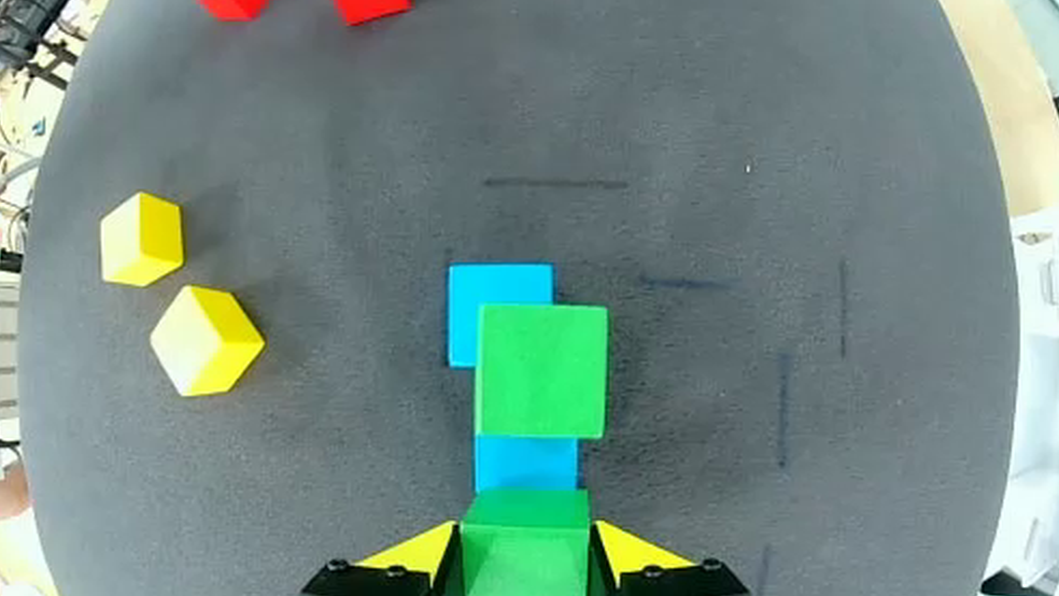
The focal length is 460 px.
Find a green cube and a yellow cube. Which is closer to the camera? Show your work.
Green cube: at (543, 356), depth ≈ 10.1 cm
Yellow cube: at (205, 341), depth ≈ 12.6 cm
Comparison: 10.1 < 12.6
Closer to the camera: green cube
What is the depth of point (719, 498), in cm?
16.3
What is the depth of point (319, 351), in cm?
15.8
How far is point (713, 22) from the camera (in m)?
0.155
